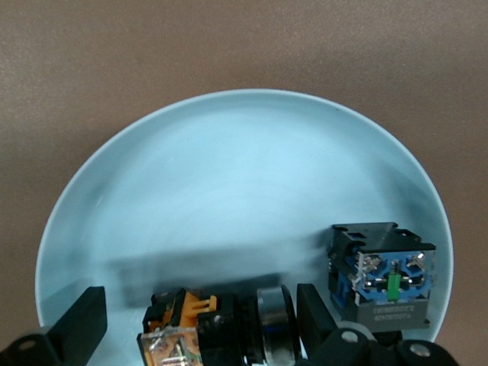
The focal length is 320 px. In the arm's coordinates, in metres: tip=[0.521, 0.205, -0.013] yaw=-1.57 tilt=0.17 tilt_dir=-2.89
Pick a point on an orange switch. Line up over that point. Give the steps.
Orange switch: pixel (195, 333)
Spot straight below the gripper: (203, 291)
Error right in the image ≈ -0.002 m
Error up in the image ≈ 0.003 m
Image right, in the arm's axes = (cos(yaw), sin(yaw)) = (cos(-1.57), sin(-1.57)) = (0.001, -1.000)
Image up, in the arm's axes = (-sin(yaw), cos(yaw)) = (1.000, 0.001)
Move = error right · image right + error up · image up = -0.002 · (0.001, -1.000) + 0.003 · (1.000, 0.001) = (0.003, 0.002) m
New position = tip + move = (0.521, 0.205) + (0.003, 0.002) = (0.524, 0.207) m
Distance to move = √(0.003² + 0.002²) = 0.004 m
Lined up before moving (within 0.02 m)? 0.004 < 0.02, so yes
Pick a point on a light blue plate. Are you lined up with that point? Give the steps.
Light blue plate: pixel (230, 182)
Spot straight below the gripper: (203, 291)
Error right in the image ≈ 0.015 m
Error up in the image ≈ 0.059 m
Image right, in the arm's axes = (cos(yaw), sin(yaw)) = (cos(-1.57), sin(-1.57)) = (0.001, -1.000)
Image up, in the arm's axes = (-sin(yaw), cos(yaw)) = (1.000, 0.001)
Move = error right · image right + error up · image up = 0.015 · (0.001, -1.000) + 0.059 · (1.000, 0.001) = (0.059, -0.015) m
New position = tip + move = (0.521, 0.205) + (0.059, -0.015) = (0.580, 0.190) m
Distance to move = √(0.059² + (-0.015)²) = 0.061 m
Lined up (within 0.02 m)? 0.061 ≥ 0.02, so no
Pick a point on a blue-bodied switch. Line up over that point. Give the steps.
Blue-bodied switch: pixel (384, 278)
Spot straight below the gripper: (203, 291)
Error right in the image ≈ 0.076 m
Error up in the image ≈ 0.024 m
Image right, in the arm's axes = (cos(yaw), sin(yaw)) = (cos(-1.57), sin(-1.57)) = (0.001, -1.000)
Image up, in the arm's axes = (-sin(yaw), cos(yaw)) = (1.000, 0.001)
Move = error right · image right + error up · image up = 0.076 · (0.001, -1.000) + 0.024 · (1.000, 0.001) = (0.024, -0.076) m
New position = tip + move = (0.521, 0.205) + (0.024, -0.076) = (0.545, 0.129) m
Distance to move = √(0.024² + (-0.076)²) = 0.080 m
Lined up before moving (within 0.02 m)? 0.080 ≥ 0.02, so no
